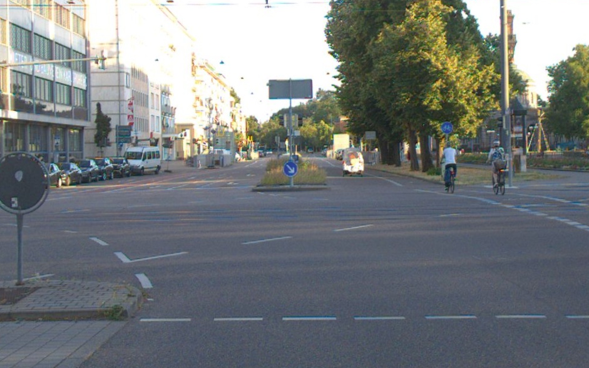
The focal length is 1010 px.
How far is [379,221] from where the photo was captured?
21709 millimetres

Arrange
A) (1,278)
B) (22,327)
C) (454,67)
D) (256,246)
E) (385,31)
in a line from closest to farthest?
1. (22,327)
2. (1,278)
3. (256,246)
4. (454,67)
5. (385,31)

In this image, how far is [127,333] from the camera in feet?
29.7

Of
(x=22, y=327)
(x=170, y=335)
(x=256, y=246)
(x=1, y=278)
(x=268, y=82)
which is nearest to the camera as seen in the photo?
(x=170, y=335)

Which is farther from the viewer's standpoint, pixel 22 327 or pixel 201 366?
pixel 22 327

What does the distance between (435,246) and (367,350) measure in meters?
8.53

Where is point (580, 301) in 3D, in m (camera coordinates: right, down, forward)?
(3.11, 1.21, 10.95)

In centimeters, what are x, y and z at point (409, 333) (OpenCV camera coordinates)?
(103, 127, 903)

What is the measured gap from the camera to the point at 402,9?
67.4 m

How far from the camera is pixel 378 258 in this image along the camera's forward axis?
49.3 ft

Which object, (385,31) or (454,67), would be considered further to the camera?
(385,31)

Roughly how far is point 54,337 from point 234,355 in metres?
1.76

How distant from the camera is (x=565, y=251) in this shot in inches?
617

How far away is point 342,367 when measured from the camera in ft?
24.8

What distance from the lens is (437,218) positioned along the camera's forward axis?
871 inches

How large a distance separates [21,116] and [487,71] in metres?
35.5

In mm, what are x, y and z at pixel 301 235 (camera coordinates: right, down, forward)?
(132, 907, 18803)

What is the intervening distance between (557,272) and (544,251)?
238 centimetres

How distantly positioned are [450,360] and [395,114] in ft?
220

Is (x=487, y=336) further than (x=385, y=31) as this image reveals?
No

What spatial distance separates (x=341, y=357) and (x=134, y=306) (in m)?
2.84

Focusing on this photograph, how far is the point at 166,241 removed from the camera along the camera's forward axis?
18.0 metres

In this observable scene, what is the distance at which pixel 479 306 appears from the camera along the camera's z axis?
34.7 feet
